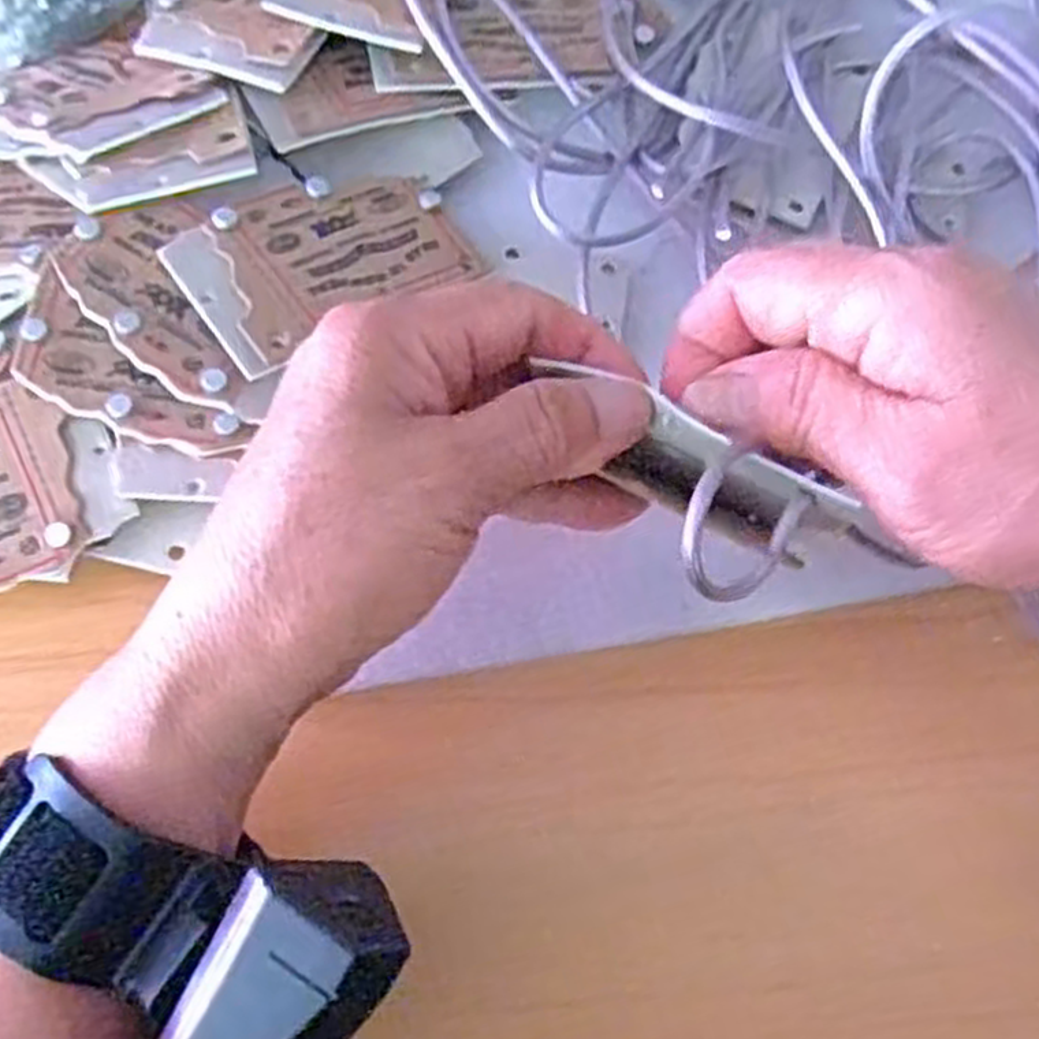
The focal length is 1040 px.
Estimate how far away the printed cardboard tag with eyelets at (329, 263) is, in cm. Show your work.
Edges: (198, 314), (437, 200)
Real span: about 7.8 cm
Span in pixels = sqrt((437 - 198)^2 + (314 - 200)^2) = 265 px
Distance from the camera = focal length * real span / span in pixels = 1040 * 7.8 / 265 = 30.6 cm
